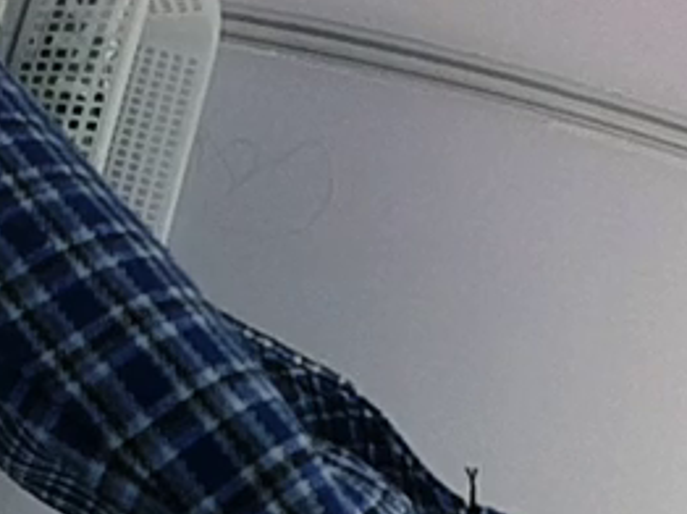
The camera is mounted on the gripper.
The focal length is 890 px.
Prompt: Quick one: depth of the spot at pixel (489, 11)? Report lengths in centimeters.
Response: Approximately 77.7 cm.

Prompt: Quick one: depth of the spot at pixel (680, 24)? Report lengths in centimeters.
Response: Approximately 70.5 cm.

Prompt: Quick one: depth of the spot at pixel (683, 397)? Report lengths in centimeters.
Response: Approximately 81.7 cm.

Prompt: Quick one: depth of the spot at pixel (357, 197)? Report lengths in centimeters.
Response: Approximately 84.7 cm.

